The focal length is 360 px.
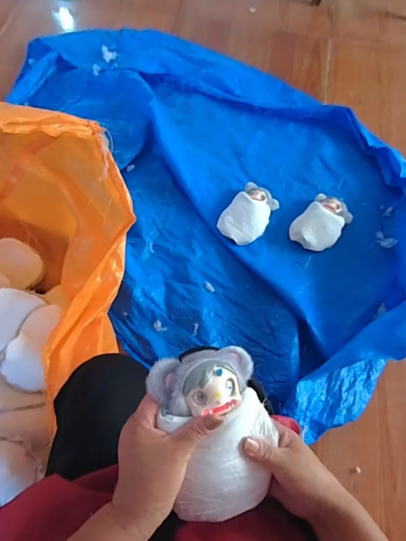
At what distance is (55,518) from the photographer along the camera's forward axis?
380 mm

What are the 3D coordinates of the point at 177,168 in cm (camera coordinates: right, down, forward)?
(-6.9, -28.6, 105.7)

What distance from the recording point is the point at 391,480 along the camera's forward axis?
0.744m

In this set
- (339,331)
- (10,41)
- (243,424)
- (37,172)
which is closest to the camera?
(243,424)

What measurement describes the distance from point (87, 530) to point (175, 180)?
92.0 centimetres

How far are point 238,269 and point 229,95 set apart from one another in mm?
632

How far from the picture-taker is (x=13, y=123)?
519 millimetres

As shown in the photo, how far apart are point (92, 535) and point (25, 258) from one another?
71.7 centimetres

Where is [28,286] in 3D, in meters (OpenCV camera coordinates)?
(-0.415, 0.041, 0.891)

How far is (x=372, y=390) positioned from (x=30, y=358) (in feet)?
2.422

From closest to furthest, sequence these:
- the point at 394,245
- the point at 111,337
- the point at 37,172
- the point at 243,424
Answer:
the point at 243,424 → the point at 37,172 → the point at 111,337 → the point at 394,245

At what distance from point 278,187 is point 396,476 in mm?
805

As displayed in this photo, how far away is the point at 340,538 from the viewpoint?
344 mm

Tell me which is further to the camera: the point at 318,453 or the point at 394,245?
the point at 394,245

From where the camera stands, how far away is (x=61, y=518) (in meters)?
0.380

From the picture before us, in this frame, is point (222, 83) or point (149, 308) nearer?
point (149, 308)

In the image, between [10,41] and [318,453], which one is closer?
[318,453]

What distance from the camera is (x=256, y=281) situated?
3.067 feet

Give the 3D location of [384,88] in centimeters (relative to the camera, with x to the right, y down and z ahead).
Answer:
(62.7, -62.3, 125.5)

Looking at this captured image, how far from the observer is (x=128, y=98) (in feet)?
4.044

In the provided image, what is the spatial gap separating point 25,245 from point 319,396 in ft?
2.496

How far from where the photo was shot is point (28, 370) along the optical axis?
714mm

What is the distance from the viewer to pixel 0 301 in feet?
2.525
